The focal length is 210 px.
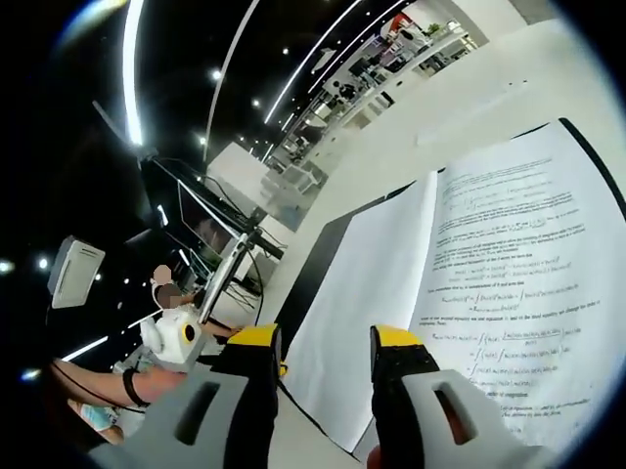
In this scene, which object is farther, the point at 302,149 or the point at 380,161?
the point at 302,149

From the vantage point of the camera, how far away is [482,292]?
0.331 ft

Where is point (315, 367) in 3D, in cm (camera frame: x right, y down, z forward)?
(-0.6, 13.9, 19.3)

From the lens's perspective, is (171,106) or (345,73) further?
(345,73)

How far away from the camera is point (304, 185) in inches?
128.30

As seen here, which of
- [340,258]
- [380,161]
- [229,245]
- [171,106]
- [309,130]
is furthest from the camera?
[309,130]

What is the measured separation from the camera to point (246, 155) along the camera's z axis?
4386 mm

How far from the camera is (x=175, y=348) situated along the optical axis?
179 mm

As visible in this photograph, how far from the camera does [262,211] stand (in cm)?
427.1

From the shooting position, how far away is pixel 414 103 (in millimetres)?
520

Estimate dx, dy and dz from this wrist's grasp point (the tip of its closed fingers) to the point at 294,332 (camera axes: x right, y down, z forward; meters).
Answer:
(-0.042, 0.076, 0.156)

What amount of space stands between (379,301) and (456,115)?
0.350 meters

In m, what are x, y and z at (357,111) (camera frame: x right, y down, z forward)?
(0.480, -1.661, 2.299)

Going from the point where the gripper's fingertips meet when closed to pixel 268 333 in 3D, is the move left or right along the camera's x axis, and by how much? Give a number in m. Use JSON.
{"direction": "left", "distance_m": 0.030}

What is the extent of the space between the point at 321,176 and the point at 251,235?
2.730 meters

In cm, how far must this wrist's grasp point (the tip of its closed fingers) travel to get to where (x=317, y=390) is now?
9.8

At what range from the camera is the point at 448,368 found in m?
0.089

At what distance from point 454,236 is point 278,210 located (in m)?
4.133

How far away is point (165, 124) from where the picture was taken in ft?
7.119

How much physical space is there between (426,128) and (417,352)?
0.419 meters

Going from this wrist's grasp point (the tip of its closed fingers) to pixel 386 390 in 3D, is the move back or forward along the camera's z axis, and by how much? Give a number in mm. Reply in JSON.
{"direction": "back", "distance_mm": 65}

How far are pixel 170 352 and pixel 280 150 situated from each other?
197.77 inches

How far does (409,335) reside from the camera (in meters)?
0.090

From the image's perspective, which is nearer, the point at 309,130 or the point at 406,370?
the point at 406,370

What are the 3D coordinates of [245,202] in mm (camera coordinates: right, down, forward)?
(-1638, -801, 4289)

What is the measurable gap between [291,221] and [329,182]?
327.0 centimetres

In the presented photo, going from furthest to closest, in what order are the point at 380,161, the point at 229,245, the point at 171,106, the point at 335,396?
1. the point at 171,106
2. the point at 229,245
3. the point at 380,161
4. the point at 335,396
